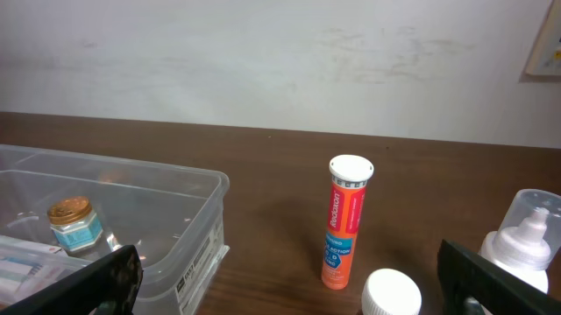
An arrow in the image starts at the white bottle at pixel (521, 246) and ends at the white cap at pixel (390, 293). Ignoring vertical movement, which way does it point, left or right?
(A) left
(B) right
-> (A)
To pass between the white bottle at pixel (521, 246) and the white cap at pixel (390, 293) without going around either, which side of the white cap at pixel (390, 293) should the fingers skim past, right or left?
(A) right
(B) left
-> (A)
